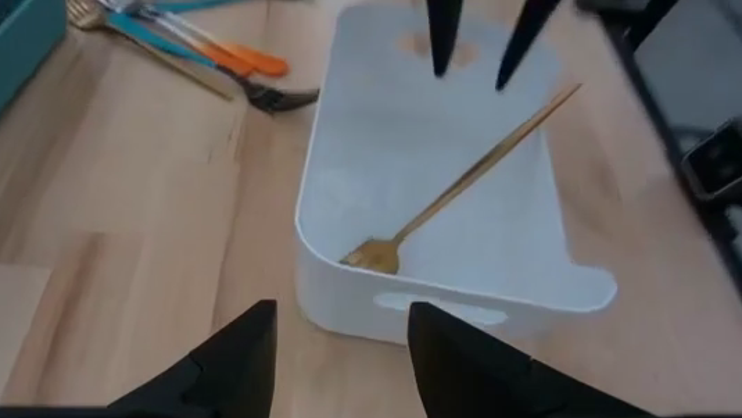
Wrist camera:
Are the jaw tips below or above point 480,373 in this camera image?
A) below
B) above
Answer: B
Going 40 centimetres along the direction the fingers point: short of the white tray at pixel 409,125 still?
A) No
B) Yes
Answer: A
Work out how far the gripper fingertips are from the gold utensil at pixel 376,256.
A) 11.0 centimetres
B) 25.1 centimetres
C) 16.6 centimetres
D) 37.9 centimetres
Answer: C
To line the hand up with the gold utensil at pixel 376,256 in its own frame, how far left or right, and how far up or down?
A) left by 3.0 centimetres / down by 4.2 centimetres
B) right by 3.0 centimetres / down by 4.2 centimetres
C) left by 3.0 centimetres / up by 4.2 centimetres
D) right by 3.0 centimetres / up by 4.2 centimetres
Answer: B
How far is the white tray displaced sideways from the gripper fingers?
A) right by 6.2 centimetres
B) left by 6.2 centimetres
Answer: A
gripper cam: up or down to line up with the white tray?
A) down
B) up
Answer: B
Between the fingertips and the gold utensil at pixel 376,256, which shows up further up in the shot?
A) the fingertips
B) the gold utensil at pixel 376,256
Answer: B
